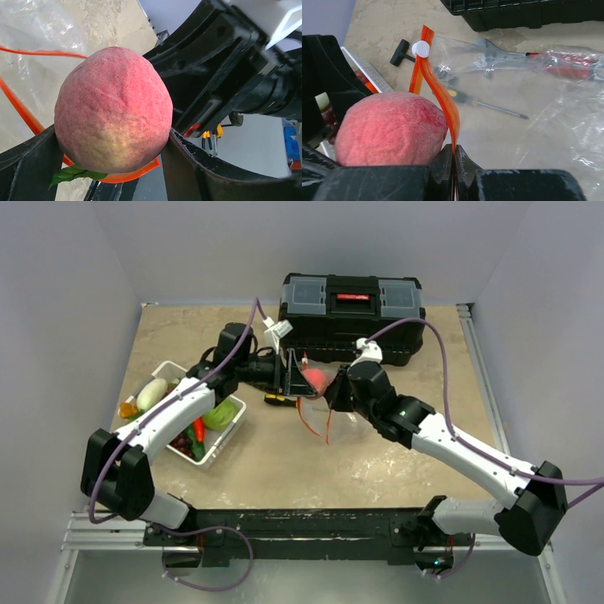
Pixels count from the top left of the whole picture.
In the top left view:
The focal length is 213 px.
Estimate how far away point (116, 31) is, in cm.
54.6
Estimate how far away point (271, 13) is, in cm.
13.3
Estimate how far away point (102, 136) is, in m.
0.099
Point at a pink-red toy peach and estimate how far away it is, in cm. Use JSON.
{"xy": [113, 108], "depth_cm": 9.9}
